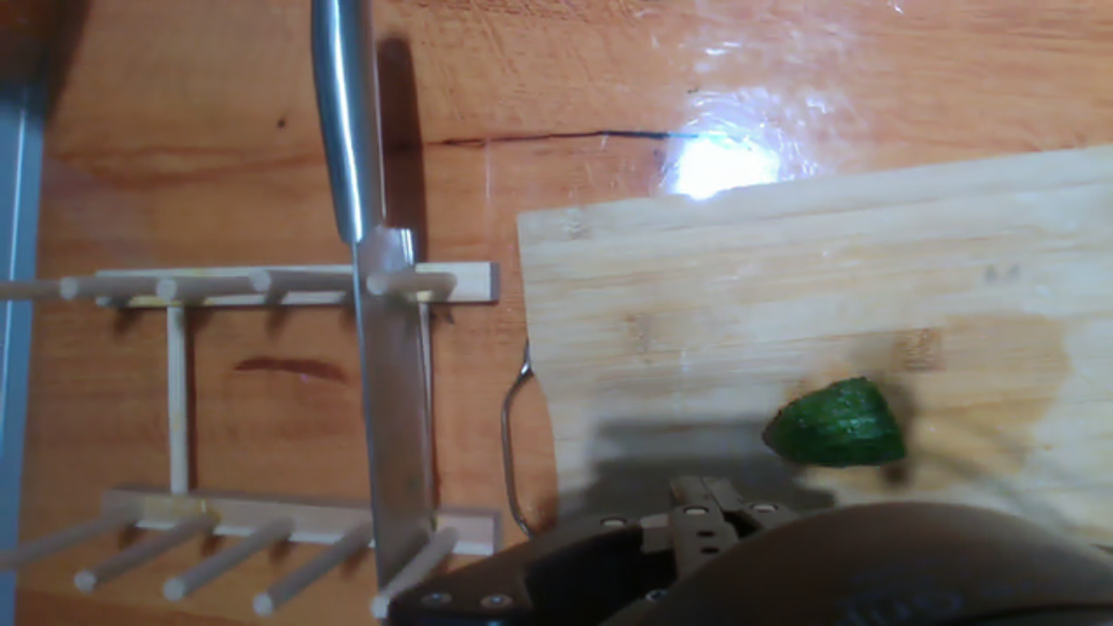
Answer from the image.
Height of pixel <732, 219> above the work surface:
1.8 cm
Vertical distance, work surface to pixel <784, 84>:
0.0 cm
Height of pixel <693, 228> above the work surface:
1.8 cm
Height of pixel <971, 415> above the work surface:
1.8 cm
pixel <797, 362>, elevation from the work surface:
1.8 cm
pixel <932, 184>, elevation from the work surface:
1.8 cm
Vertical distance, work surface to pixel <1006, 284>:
1.8 cm
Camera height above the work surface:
39.3 cm
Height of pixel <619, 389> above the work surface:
1.8 cm
